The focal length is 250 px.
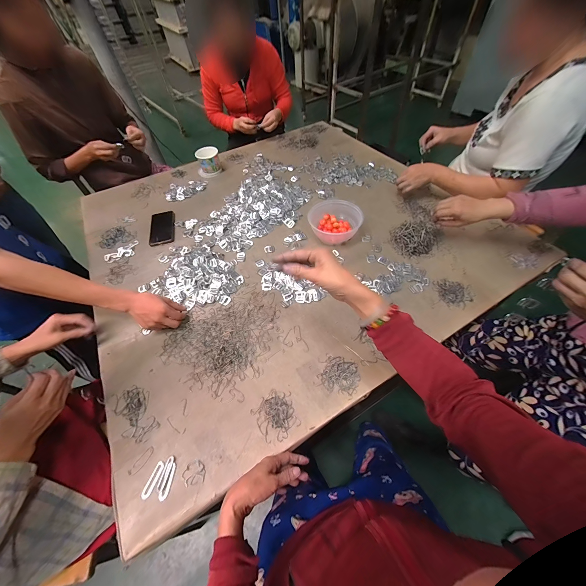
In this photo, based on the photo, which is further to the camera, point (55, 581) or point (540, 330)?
point (540, 330)

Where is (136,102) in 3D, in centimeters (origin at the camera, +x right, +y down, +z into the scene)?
(-125.3, -152.1, 197.2)

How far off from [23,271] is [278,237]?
0.604 m

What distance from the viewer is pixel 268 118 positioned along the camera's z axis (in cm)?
121.1

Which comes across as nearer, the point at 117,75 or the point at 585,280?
the point at 585,280

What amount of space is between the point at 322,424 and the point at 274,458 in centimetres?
10.9

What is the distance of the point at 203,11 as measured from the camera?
1038 mm

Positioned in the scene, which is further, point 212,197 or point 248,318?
point 212,197

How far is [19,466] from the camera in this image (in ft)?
1.319

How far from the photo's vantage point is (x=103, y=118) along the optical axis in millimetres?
1112

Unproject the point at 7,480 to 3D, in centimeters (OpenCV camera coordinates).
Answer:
(-44.5, 29.2, 38.5)

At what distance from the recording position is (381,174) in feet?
3.333

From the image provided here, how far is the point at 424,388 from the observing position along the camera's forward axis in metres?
0.360

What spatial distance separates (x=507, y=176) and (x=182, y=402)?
1070 millimetres

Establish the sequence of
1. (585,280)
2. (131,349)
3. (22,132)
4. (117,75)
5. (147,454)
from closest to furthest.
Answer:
(585,280) < (147,454) < (131,349) < (22,132) < (117,75)

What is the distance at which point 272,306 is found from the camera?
0.659 m

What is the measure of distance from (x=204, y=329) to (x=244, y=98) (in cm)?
125.4

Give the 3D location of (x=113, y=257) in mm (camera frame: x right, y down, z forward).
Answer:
(-592, -116, 815)

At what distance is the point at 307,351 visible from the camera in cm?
57.9

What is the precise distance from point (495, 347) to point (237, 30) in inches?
61.98

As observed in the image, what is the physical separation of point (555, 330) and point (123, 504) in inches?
39.77

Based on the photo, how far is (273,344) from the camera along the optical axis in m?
0.595

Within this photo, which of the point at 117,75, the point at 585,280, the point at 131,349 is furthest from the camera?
the point at 117,75
